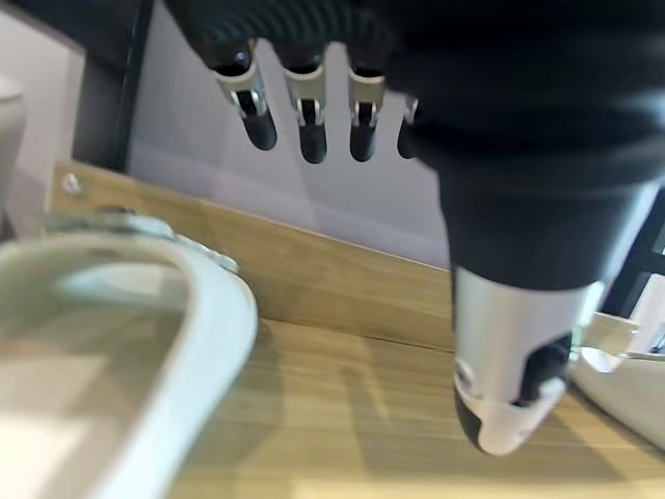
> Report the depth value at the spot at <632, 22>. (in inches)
around 1.6 inches
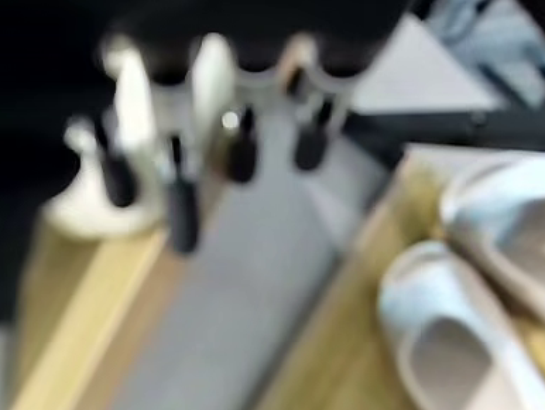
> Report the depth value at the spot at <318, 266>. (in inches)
around 21.8 inches
